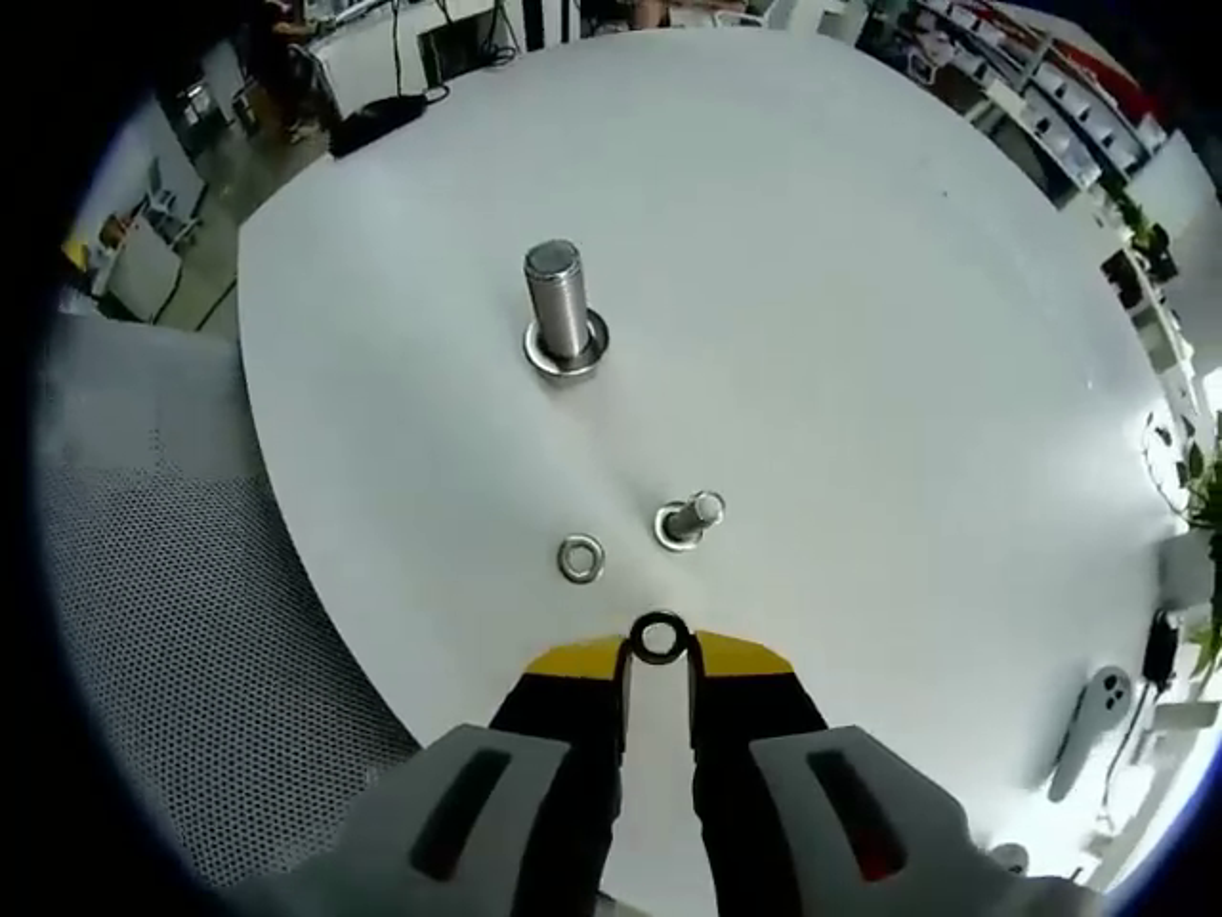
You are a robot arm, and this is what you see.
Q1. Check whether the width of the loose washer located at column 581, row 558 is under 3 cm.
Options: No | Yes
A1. Yes

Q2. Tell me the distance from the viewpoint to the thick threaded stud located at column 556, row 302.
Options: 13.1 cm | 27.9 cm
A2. 13.1 cm

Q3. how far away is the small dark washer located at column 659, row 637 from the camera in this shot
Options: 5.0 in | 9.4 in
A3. 5.0 in

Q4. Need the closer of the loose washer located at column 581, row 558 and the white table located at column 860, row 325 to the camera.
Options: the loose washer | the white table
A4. the loose washer

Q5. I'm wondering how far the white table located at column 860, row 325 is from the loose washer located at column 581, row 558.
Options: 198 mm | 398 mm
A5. 198 mm

